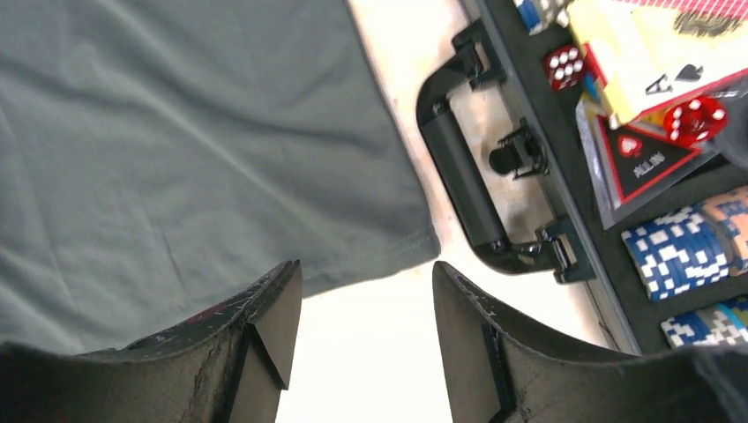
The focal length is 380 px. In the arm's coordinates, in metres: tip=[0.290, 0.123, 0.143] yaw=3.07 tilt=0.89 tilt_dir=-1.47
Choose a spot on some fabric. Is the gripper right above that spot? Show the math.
Fabric: pixel (206, 162)
Spot straight below the gripper: (401, 245)
Error right in the picture ≈ -0.155 m
Error up in the picture ≈ 0.062 m
Picture right, in the arm's axes = (cos(yaw), sin(yaw)) = (cos(3.07), sin(3.07)) = (-0.997, 0.072)
Picture up, in the arm's axes = (-sin(yaw), cos(yaw)) = (-0.072, -0.997)
Move = error right * picture right + error up * picture up = -0.155 * (-0.997, 0.072) + 0.062 * (-0.072, -0.997) = (0.150, -0.073) m
Goal = tip + move = (0.290, 0.123) + (0.150, -0.073) = (0.440, 0.050) m
Distance to move = sqrt(0.150^2 + (-0.073)^2) = 0.167 m
Lined up (within 0.02 m)? 0.167 >= 0.02, so no
